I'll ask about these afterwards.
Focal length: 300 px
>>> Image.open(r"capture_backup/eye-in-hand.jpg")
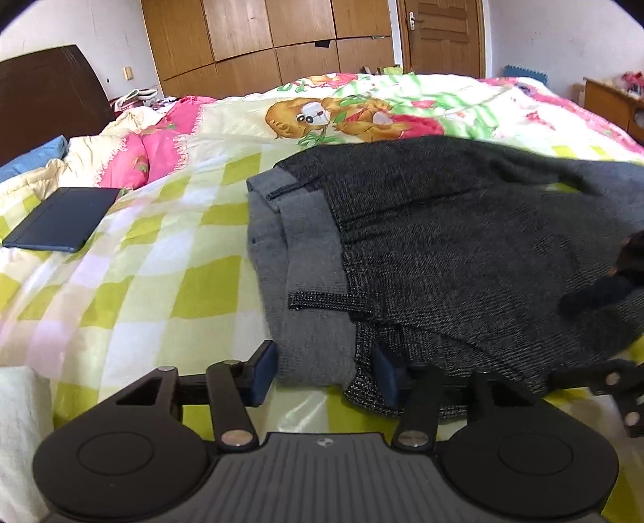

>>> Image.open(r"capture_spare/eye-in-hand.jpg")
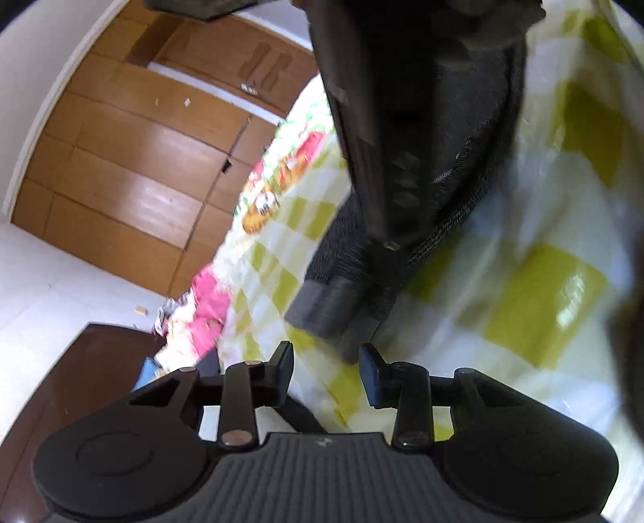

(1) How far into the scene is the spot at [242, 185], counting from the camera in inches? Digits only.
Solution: 87.6
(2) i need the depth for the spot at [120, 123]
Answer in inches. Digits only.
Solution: 68.1
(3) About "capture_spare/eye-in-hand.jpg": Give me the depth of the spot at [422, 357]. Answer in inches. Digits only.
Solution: 7.1
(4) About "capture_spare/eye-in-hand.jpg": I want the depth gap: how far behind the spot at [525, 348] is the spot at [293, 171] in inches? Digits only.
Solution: 23.9
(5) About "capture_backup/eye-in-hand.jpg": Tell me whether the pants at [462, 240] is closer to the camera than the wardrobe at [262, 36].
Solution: Yes
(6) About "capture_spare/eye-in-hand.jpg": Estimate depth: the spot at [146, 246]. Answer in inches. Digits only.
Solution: 81.9
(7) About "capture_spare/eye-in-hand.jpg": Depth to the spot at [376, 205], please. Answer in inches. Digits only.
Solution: 4.1
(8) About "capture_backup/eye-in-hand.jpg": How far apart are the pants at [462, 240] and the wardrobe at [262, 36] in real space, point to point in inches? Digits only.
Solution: 80.9
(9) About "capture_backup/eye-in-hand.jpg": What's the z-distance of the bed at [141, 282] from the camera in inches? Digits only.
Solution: 9.2
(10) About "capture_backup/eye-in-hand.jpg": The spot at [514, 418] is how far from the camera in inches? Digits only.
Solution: 2.4
